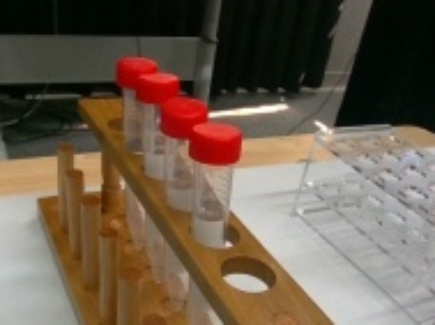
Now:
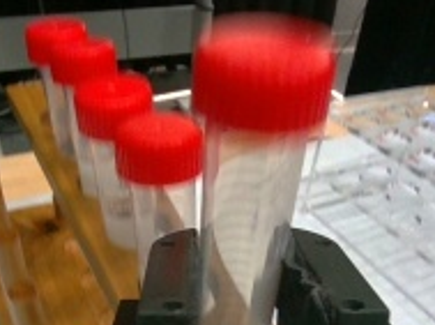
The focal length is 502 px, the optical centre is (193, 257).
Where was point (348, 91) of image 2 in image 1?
[336, 124]
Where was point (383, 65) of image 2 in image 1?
[370, 105]
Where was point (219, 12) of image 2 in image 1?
[222, 45]
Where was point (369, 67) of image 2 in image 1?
[358, 106]
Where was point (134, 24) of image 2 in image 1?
[146, 50]
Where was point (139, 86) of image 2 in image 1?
[200, 105]
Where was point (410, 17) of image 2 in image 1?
[397, 64]
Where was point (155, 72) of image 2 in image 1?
hidden
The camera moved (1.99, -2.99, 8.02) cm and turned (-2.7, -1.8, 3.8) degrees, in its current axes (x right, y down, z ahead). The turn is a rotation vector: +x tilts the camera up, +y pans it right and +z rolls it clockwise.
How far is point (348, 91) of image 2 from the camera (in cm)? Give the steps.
In image 1: (336, 124)
Lens distortion: small
With the camera's turn undone = (336, 124) rotated by (2.7, 1.8, -3.8) degrees = (345, 87)
Shift in y = 87 - 91 = -4 px, too small to triangulate
Depth ≈ 149.8 cm
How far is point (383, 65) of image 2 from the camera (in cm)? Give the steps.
In image 1: (370, 105)
Lens distortion: small
With the camera's turn undone = (370, 105) rotated by (2.7, 1.8, -3.8) degrees = (379, 65)
Shift in x = 379 - 383 = -4 px, too small to triangulate
Depth ≈ 141.2 cm
